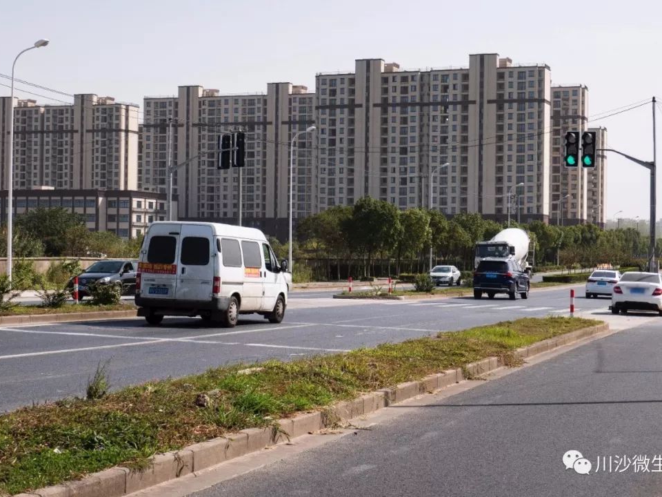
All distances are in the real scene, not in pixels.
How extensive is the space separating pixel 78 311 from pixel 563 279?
54.9 m

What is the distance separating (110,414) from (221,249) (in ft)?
43.5

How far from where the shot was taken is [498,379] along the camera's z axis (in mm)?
12509

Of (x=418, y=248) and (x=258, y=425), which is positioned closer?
(x=258, y=425)

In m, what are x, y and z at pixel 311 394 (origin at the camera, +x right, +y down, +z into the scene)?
(-0.20, 1.49, 9.26)

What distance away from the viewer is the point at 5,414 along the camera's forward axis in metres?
7.58

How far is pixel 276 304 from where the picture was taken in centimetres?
2283

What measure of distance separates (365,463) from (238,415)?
4.19 feet

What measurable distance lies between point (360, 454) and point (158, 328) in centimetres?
1325

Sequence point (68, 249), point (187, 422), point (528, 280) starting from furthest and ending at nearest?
point (68, 249)
point (528, 280)
point (187, 422)

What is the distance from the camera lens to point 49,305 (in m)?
22.3

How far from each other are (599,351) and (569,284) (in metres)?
54.6

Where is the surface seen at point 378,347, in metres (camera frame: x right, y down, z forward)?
(0.73, 1.52, 13.99)

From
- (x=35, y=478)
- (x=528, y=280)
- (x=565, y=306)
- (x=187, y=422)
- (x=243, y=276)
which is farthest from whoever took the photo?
(x=528, y=280)

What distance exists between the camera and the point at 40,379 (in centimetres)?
1118

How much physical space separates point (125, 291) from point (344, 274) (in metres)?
41.9

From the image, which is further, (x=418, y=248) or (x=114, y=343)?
(x=418, y=248)

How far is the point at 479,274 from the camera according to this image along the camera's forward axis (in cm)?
4343

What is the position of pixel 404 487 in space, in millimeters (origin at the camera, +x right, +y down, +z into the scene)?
(513, 1669, 6347)

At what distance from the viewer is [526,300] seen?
143 feet

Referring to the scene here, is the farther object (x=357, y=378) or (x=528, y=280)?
(x=528, y=280)

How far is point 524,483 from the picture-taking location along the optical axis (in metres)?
6.54

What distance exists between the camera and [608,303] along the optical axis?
1655 inches
